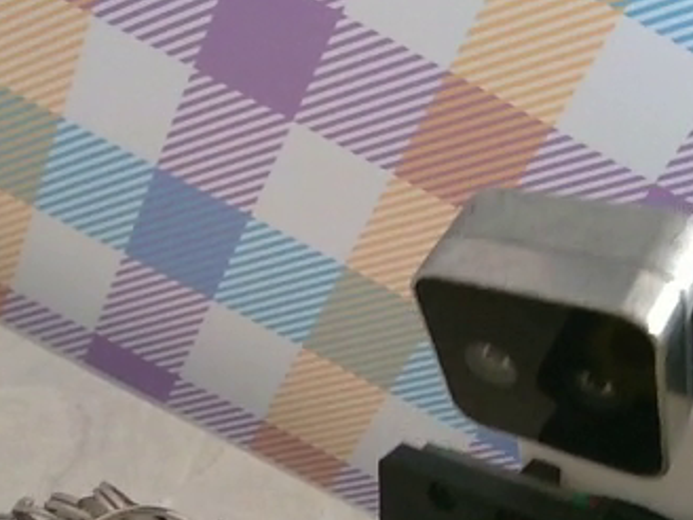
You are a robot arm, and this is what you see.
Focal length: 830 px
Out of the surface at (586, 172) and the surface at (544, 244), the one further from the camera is the surface at (586, 172).
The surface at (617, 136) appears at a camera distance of 0.632 metres.
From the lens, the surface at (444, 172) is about 0.662 metres away.
